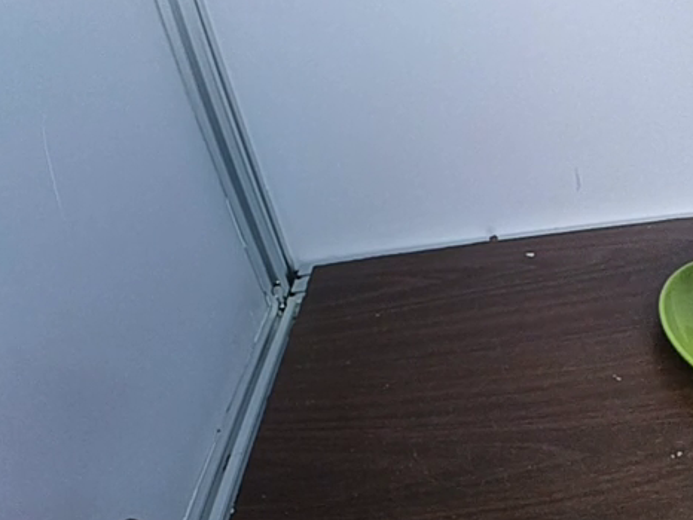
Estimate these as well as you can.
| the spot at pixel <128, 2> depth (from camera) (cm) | 33.1 |
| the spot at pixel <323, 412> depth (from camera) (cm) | 31.4 |
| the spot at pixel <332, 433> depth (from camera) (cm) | 29.7 |
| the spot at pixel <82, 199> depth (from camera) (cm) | 26.2 |
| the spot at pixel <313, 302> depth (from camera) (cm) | 43.4 |
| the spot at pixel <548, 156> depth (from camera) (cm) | 43.0 |
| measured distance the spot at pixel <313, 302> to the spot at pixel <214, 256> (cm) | 9.4 |
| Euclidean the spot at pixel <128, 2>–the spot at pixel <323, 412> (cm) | 33.9 |
